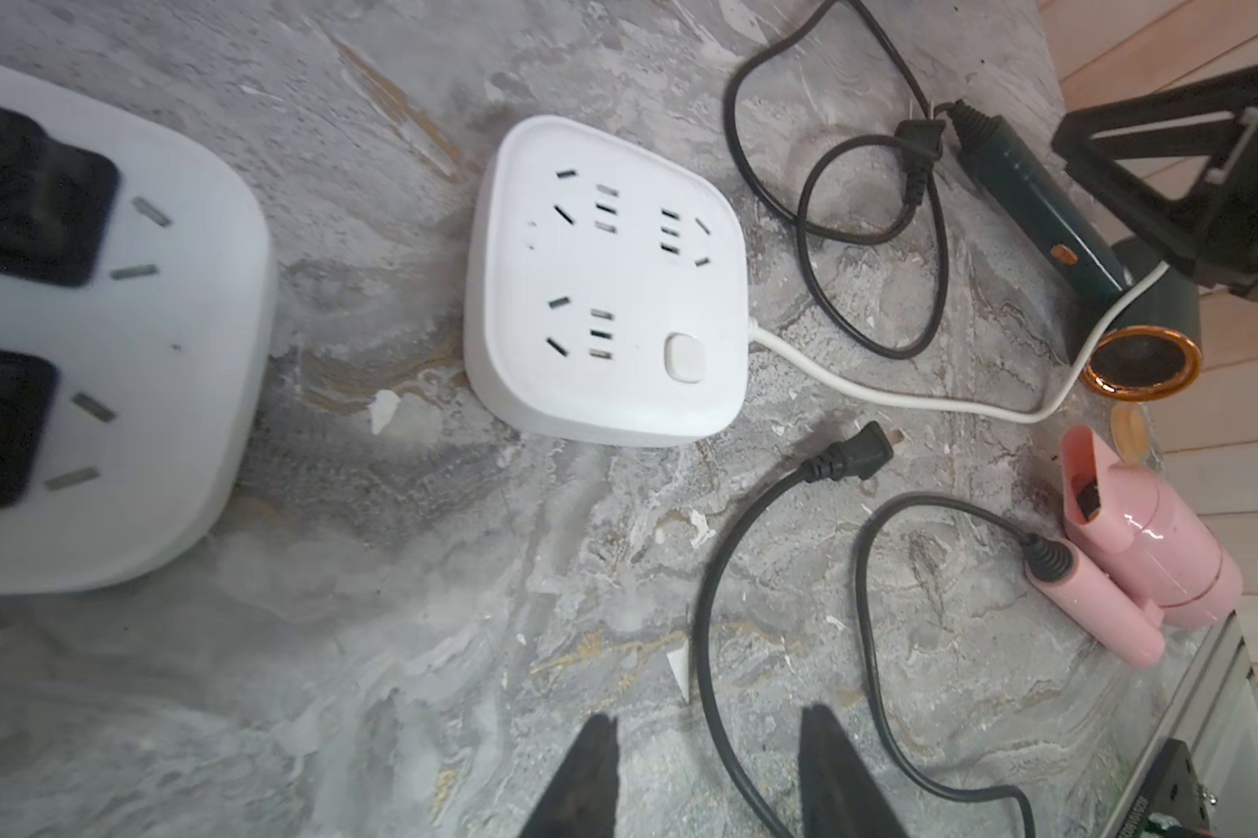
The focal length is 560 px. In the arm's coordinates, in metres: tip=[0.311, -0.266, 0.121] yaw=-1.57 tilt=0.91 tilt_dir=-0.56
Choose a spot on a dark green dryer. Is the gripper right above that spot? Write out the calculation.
Dark green dryer: at (1043, 214)
Where the gripper would land: (526, 663)
Error right in the picture ≈ 0.324 m
Error up in the picture ≈ 0.251 m
Picture right, in the arm's axes = (cos(yaw), sin(yaw)) = (cos(-1.57), sin(-1.57)) = (0.001, -1.000)
Picture up, in the arm's axes = (-sin(yaw), cos(yaw)) = (1.000, 0.001)
Move = error right · picture right + error up · picture up = 0.324 · (0.001, -1.000) + 0.251 · (1.000, 0.001) = (0.251, -0.324) m
New position = tip + move = (0.311, -0.266) + (0.251, -0.324) = (0.562, -0.590) m
Length of the move = √(0.251² + (-0.324)²) = 0.410 m
Lined up (within 0.02 m)? 0.410 ≥ 0.02, so no
